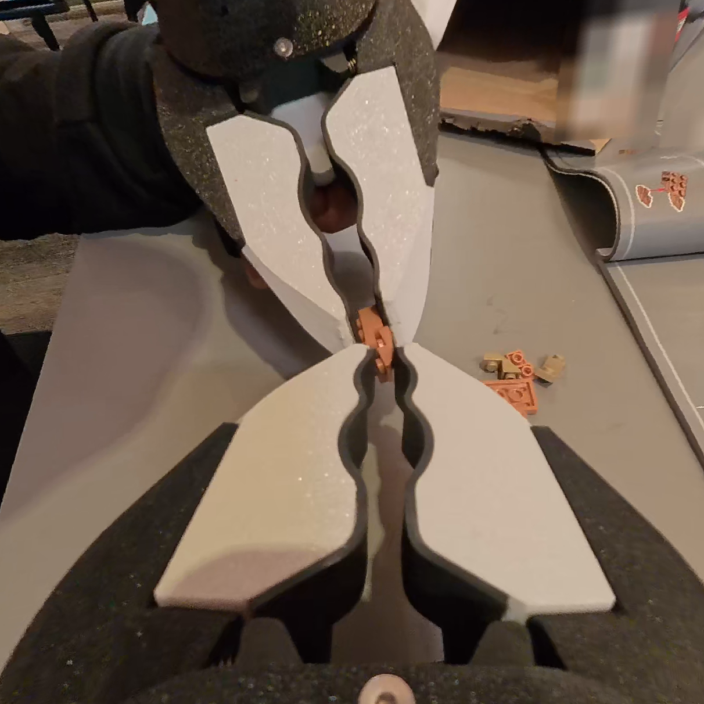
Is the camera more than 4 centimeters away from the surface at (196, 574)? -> Yes
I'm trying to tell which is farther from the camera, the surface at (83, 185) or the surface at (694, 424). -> The surface at (83, 185)
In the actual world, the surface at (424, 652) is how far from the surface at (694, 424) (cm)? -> 13.7 centimeters
